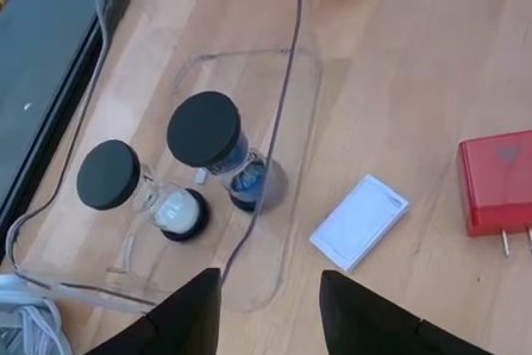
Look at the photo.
In reality, the white block at (360, 223) is 3.6 cm wide.
Measured end to end, the white block at (360, 223) is approximately 6.2 cm.
Out of the white block at (360, 223) and the red plug block at (512, 182), the one further from the camera is the white block.
